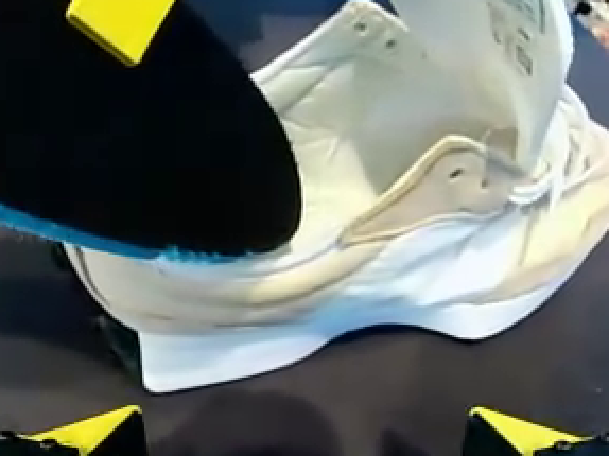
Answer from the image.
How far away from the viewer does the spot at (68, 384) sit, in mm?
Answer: 181
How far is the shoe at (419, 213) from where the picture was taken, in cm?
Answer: 12.6
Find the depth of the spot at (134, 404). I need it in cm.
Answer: 17.9
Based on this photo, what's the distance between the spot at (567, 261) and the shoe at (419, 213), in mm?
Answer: 113
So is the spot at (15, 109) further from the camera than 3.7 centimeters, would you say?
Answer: Yes
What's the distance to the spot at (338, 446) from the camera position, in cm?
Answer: 17.7
